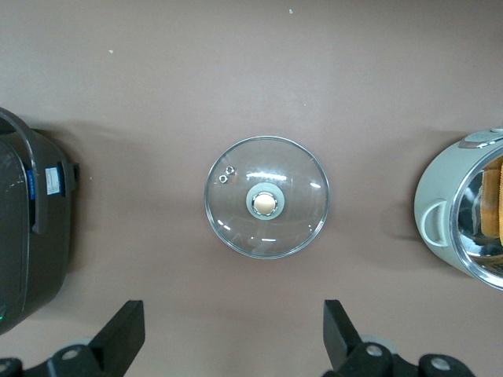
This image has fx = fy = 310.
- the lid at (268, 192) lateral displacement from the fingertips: 1.4in right
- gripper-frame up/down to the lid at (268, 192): 1.0in up
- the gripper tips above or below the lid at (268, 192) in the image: below
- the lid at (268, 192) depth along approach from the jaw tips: 15.8in
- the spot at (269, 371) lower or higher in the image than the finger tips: lower
